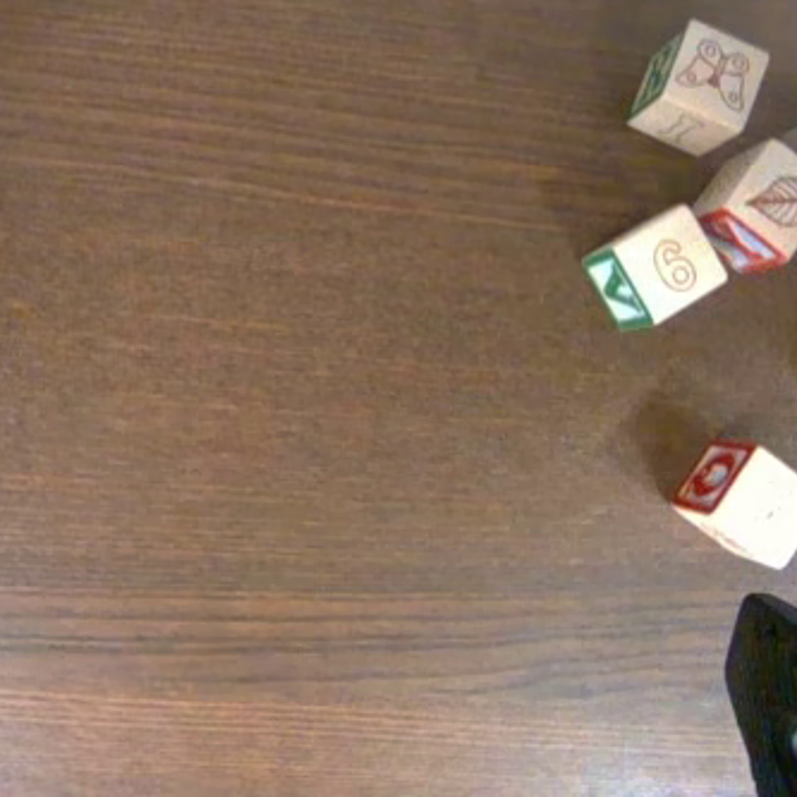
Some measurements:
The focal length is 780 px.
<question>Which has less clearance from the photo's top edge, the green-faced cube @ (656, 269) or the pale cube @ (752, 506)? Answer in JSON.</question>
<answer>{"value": "the green-faced cube"}</answer>
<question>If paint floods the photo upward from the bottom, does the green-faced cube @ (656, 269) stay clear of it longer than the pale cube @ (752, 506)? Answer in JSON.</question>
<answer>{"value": "yes"}</answer>
